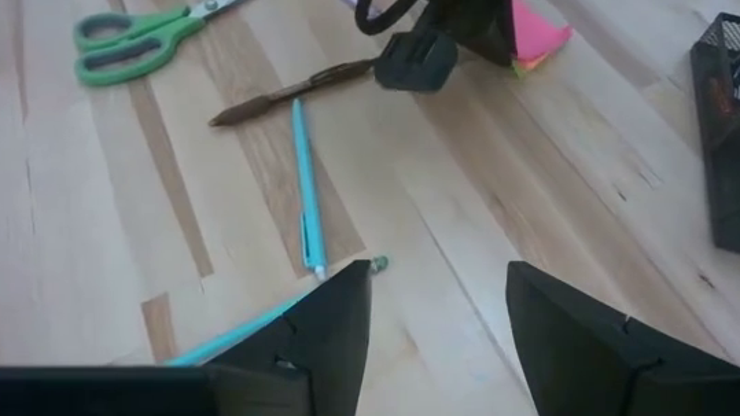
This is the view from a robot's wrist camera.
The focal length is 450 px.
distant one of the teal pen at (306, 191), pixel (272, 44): pixel (272, 44)
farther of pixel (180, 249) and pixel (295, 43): pixel (295, 43)
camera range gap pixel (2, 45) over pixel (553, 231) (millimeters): 75
